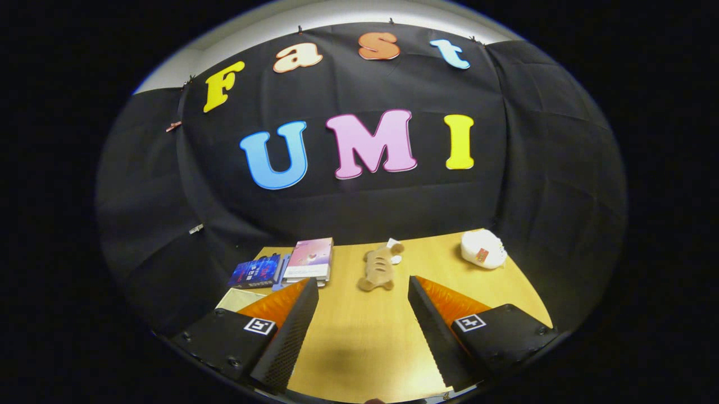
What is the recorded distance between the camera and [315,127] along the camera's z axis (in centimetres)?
66.9

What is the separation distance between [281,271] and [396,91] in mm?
946

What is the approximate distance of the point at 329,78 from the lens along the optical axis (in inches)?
21.96

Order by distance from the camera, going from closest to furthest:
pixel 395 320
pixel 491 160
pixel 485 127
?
pixel 395 320 → pixel 485 127 → pixel 491 160

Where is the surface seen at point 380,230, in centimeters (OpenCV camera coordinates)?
(7.7, 12.3, 90.4)

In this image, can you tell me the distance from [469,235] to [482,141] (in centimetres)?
53.8

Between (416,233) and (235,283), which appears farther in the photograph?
(416,233)

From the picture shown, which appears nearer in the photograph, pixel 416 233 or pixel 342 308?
pixel 342 308

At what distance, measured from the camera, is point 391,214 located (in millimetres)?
864

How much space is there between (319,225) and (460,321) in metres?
0.862

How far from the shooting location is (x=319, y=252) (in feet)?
2.182

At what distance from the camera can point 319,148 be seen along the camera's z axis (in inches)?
28.11

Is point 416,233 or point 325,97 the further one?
point 416,233

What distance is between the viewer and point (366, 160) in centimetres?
74.4

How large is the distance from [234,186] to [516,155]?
4.848ft

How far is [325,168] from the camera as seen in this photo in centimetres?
75.4

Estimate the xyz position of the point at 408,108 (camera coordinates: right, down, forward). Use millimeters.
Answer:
(180, -477, 639)

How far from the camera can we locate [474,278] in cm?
51.1

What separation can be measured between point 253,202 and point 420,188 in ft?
2.713

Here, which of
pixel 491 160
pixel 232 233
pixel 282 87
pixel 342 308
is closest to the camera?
pixel 342 308

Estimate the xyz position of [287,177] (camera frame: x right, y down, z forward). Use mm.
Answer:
(-344, -163, 768)

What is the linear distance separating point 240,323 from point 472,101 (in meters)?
1.022

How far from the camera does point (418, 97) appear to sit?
0.614 m
